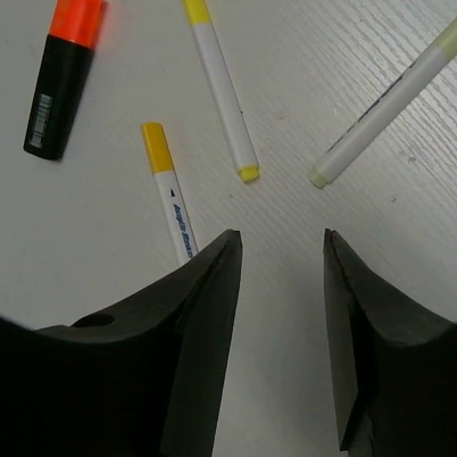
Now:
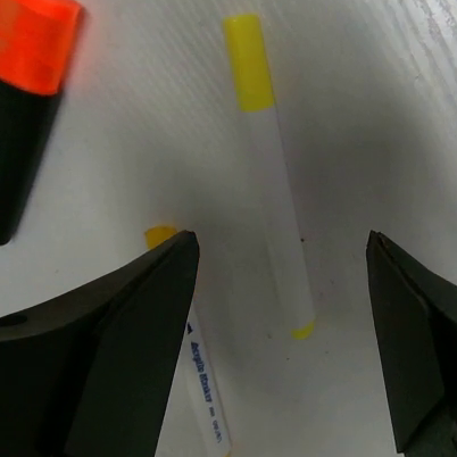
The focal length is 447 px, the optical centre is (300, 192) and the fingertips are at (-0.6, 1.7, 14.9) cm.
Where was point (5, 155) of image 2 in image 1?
[59, 87]
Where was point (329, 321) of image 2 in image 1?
[270, 173]
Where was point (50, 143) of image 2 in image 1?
[87, 85]
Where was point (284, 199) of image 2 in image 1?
[226, 84]
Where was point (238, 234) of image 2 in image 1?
[201, 117]
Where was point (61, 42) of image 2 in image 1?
[93, 16]
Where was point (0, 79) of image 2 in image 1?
[60, 38]
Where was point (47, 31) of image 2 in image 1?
[86, 9]
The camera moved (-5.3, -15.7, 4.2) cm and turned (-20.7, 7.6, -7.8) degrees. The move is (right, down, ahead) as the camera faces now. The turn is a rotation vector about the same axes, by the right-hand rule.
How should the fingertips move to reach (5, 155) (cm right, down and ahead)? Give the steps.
In image 1: (59, 87)
Lens distortion: small
Without the rotation = (59, 87) rotated by (20.7, -7.6, 7.8) degrees = (-50, -180)
Parallax in y = -180 - 155 = -335 px
Pixels from centre = -180 - 192 = -372 px
Depth = (focal length * move down - pixels from centre * move ahead) / parallax = (447 * (-15.7) - (-372) * 4.2) / (-335) = (-7017.9 - (-1562.4)) / (-335) = -5455.5 / (-335) = 16.3 cm
Right of the camera ≈ -10.9 cm
Down from the camera ≈ -1.4 cm
From the fingertips = (right, down, depth) - fingertips = (-10.9, -1.4, 16.3) - (-0.6, 1.7, 14.9) = (-10.3, -3.1, 1.4) cm
Between the fingers? no
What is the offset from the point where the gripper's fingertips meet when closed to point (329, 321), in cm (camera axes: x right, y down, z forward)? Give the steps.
In image 1: (270, 173)
Lens distortion: small
Without the rotation = (270, 173) rotated by (20.7, -7.6, 7.8) degrees = (219, -10)
Parallax in y = -10 - 321 = -331 px
Pixels from centre = -10 - 192 = -202 px
Depth = (focal length * move down - pixels from centre * move ahead) / parallax = (447 * (-15.7) - (-202) * 4.2) / (-331) = (-7017.9 - (-848.4)) / (-331) = -6169.5 / (-331) = 18.6 cm
Right of the camera = (x - centre x) * depth / focal length = (329 - 300) * 18.6 / 447 = 1.2 cm
Down from the camera = (y - centre y) * depth / focal length = (321 - 192) * 18.6 / 447 = 5.4 cm
From the fingertips = (right, down, depth) - fingertips = (1.2, 5.4, 18.6) - (-0.6, 1.7, 14.9) = (1.8, 3.7, 3.7) cm
Between the fingers? no
